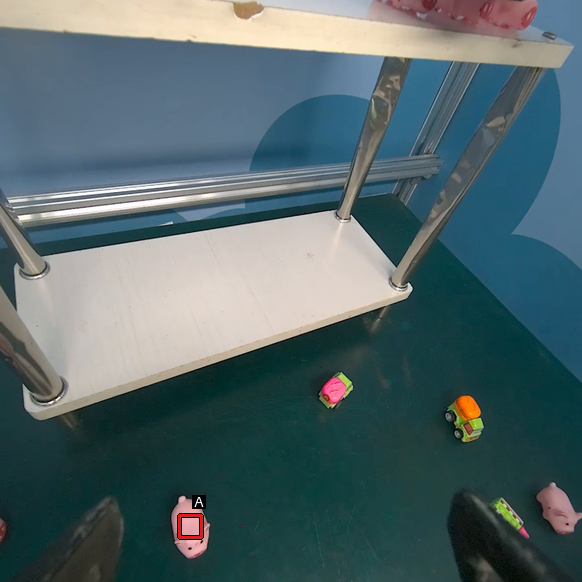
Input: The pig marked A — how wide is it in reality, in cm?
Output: 3.4
